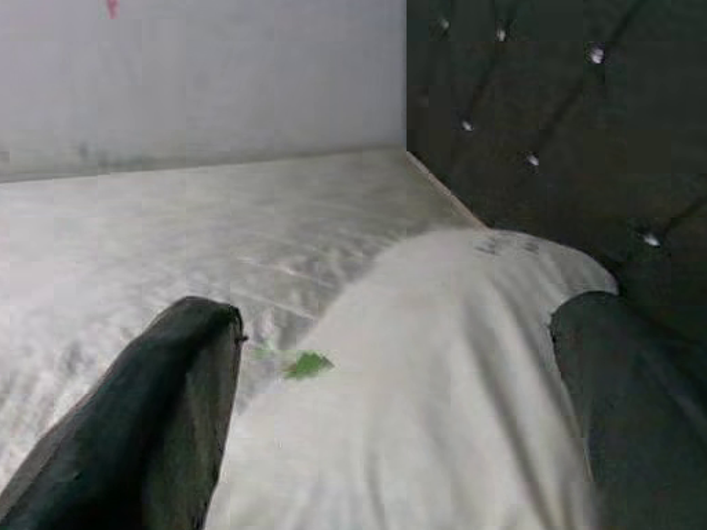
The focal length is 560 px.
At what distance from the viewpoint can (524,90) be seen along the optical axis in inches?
33.40

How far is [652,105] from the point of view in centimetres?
59.8

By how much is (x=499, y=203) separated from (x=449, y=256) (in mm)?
393

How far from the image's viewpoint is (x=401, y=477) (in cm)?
39.7

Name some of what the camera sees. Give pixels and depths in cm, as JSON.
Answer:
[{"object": "pillow", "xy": [430, 408], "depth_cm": 43.3}]

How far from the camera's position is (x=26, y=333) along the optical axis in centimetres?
79.9

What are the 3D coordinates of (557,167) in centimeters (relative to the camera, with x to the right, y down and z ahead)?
(28.9, -13.8, 78.9)

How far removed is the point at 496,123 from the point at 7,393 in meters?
0.819

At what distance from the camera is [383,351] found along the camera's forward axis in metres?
0.492

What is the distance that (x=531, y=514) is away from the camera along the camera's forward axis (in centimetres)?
35.9

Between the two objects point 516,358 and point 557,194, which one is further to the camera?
point 557,194

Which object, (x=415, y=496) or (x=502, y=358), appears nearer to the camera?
(x=415, y=496)

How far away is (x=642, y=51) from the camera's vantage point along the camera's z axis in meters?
0.601

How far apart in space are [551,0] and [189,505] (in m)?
0.830

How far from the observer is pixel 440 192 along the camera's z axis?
3.905 feet

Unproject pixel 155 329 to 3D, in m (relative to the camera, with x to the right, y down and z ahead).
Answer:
(-0.030, 0.010, 0.083)

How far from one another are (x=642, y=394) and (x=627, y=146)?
65.3 cm

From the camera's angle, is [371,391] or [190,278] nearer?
[371,391]
